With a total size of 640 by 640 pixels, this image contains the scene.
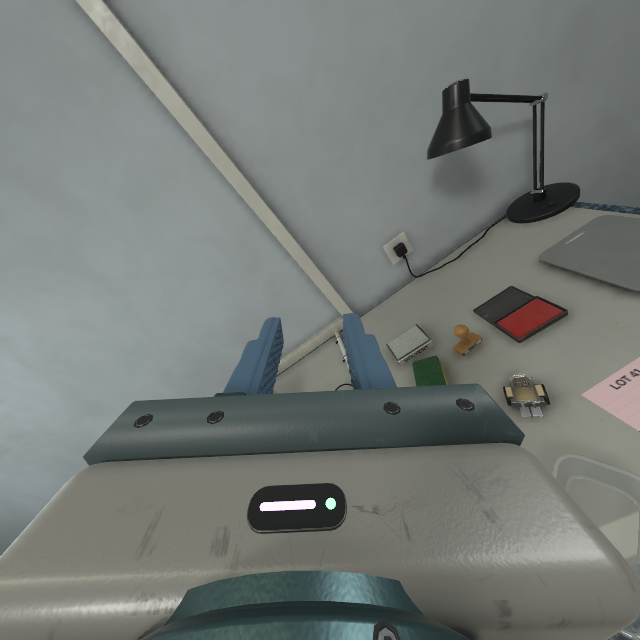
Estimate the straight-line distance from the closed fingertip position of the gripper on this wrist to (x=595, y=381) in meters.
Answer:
0.550

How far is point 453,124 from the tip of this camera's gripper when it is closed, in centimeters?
63.9

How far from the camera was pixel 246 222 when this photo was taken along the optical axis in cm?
72.4

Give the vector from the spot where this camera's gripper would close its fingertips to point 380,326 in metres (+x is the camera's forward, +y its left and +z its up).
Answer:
(0.670, -0.214, -0.017)

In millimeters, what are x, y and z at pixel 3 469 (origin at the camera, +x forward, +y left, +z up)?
(1074, 1412, -667)

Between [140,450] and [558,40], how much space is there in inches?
45.56

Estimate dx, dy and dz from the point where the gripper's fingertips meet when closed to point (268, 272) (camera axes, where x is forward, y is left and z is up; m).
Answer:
(0.650, 0.169, 0.166)

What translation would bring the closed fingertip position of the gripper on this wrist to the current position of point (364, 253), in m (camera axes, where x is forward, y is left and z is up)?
(0.672, -0.159, 0.236)

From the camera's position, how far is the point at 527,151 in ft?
2.470

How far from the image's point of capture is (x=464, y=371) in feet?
1.838

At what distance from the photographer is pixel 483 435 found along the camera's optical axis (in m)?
0.059

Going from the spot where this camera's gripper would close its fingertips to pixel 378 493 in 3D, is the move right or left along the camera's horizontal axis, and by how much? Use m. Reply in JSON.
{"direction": "right", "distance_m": 0.017}

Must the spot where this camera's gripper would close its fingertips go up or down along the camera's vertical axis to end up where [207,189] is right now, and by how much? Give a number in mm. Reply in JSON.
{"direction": "up", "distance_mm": 367}

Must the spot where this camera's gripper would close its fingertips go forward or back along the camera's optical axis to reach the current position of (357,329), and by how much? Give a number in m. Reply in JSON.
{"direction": "back", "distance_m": 0.026}

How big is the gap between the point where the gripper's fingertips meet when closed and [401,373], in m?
0.564

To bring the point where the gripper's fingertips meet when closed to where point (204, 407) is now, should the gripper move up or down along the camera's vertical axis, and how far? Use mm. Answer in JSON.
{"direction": "down", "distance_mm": 21}

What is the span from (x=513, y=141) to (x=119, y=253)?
4.035ft

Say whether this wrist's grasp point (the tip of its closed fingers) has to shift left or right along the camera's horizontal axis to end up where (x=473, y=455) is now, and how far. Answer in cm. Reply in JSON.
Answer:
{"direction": "right", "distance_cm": 4.0}

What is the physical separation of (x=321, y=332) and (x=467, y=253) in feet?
1.903

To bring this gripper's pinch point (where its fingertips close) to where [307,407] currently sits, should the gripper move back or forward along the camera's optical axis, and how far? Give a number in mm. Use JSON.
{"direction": "back", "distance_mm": 93}
